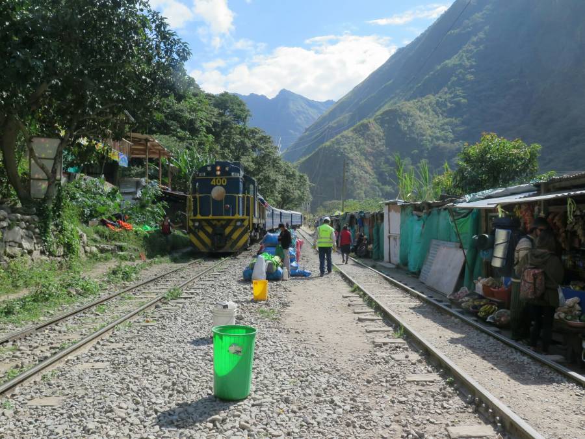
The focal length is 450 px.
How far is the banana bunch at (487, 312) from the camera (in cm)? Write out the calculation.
Opposite edges: (478, 317), (495, 304)
True size ≈ 39.1 cm
Apparent size = √((495 - 478)² + (317 - 304)²) = 21 px
Depth = focal length · true size / apparent size = 450 · 39.1 / 21 = 837.9 cm
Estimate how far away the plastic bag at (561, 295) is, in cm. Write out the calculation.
Opposite edges: (561, 286), (562, 306)
True size ≈ 30.5 cm
Apparent size = √((562 - 561)² + (306 - 286)²) = 20 px
Depth = focal length · true size / apparent size = 450 · 30.5 / 20 = 686.2 cm
